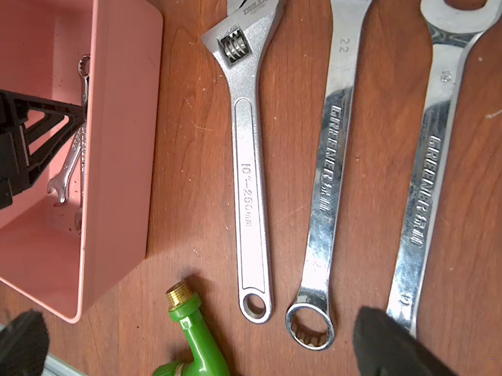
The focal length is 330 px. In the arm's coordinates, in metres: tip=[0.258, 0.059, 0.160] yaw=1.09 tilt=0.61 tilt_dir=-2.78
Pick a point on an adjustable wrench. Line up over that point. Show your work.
Adjustable wrench: pixel (248, 139)
Where the gripper would land: (307, 213)
Error right in the picture ≈ -0.043 m
Error up in the picture ≈ 0.044 m
Picture right, in the arm's axes = (cos(yaw), sin(yaw)) = (cos(1.09), sin(1.09)) = (0.462, 0.887)
Picture up, in the arm's axes = (-sin(yaw), cos(yaw)) = (-0.887, 0.462)
Move = error right × picture right + error up × picture up = -0.043 × (0.462, 0.887) + 0.044 × (-0.887, 0.462) = (-0.059, -0.018) m
New position = tip + move = (0.258, 0.059) + (-0.059, -0.018) = (0.199, 0.041) m
Length of the move = √((-0.059)² + (-0.018)²) = 0.062 m
Already lined up (within 0.02 m)? 0.062 ≥ 0.02, so no
